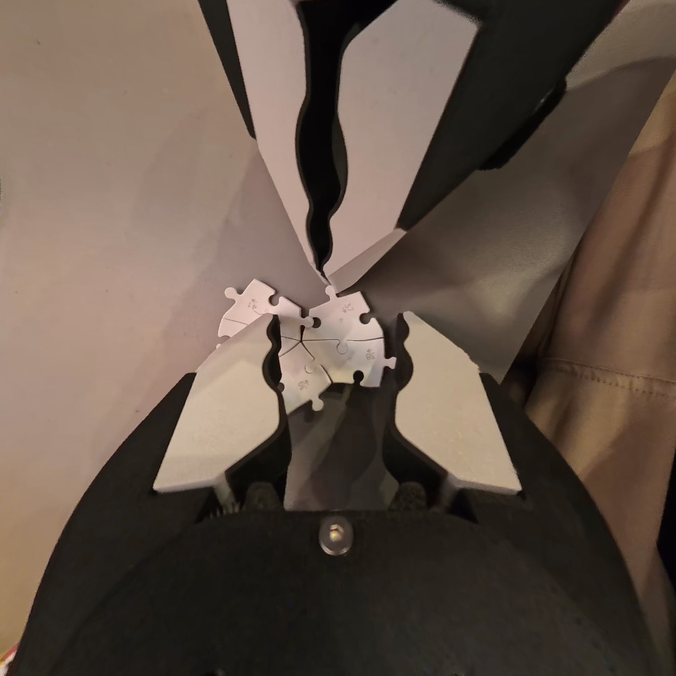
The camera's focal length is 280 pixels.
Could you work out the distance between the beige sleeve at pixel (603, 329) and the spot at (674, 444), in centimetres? 6.3 centimetres
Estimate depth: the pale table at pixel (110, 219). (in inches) 5.7 inches
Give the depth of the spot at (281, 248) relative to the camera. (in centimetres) 14.4 centimetres
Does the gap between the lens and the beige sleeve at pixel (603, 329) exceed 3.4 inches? Yep
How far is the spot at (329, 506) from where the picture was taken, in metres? 0.157 metres
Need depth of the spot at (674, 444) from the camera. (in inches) 5.5 inches
